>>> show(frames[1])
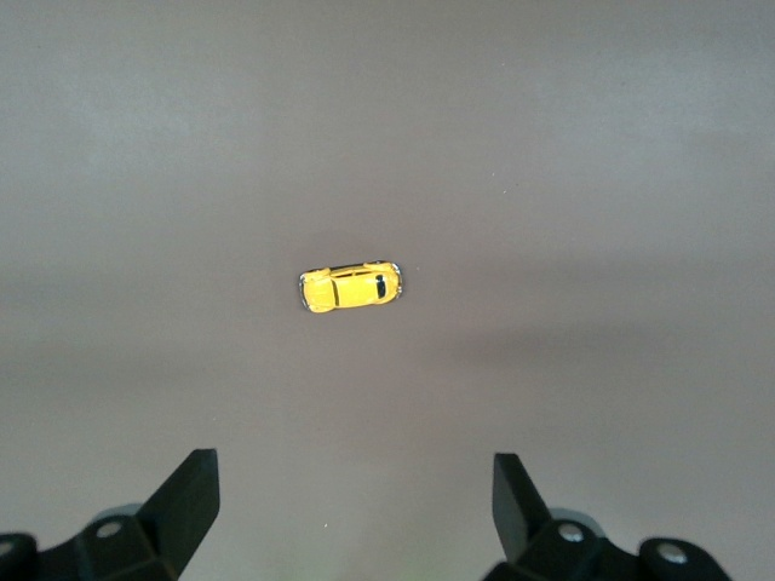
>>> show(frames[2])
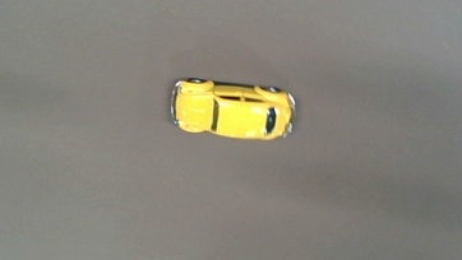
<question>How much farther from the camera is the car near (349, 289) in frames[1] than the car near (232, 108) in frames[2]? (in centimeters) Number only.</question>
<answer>7.2</answer>
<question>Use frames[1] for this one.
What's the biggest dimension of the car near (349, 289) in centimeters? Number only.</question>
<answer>11.1</answer>
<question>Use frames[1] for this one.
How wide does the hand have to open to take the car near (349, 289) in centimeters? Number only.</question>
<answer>4.4</answer>
